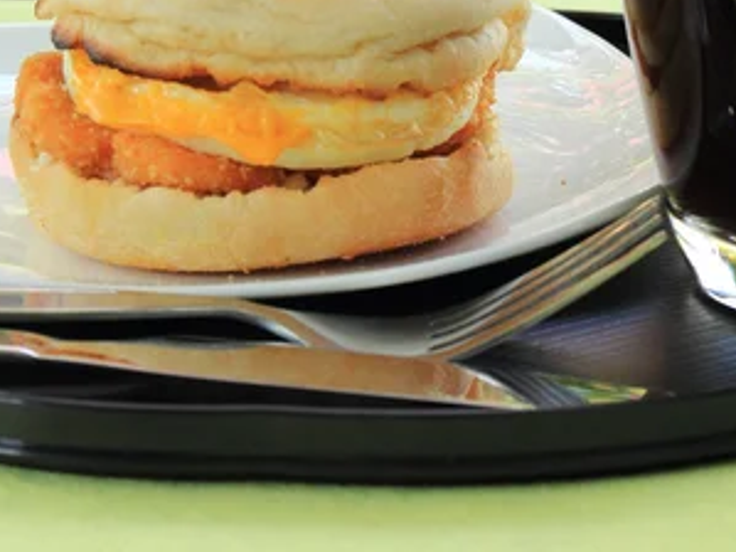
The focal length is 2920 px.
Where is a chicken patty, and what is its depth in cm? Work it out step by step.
Location: (153, 151)
Endpoints: (16, 121), (459, 146)
Apparent size = √((459 - 16)² + (146 - 121)²) = 444 px
Physical size ≈ 8.3 cm
Distance = focal length · physical size / apparent size = 2920 · 8.3 / 444 = 54.6 cm
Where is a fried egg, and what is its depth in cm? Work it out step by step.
Location: (269, 119)
Endpoints: (72, 99), (461, 129)
Apparent size = √((461 - 72)² + (129 - 99)²) = 390 px
Physical size ≈ 7.1 cm
Distance = focal length · physical size / apparent size = 2920 · 7.1 / 390 = 53.2 cm
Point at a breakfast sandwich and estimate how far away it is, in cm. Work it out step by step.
Location: (267, 87)
Endpoints: (16, 117), (523, 48)
Apparent size = √((523 - 16)² + (117 - 48)²) = 512 px
Physical size ≈ 9.4 cm
Distance = focal length · physical size / apparent size = 2920 · 9.4 / 512 = 53.6 cm
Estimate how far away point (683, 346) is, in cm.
50.2
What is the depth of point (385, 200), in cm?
53.5
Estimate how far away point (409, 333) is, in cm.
50.1
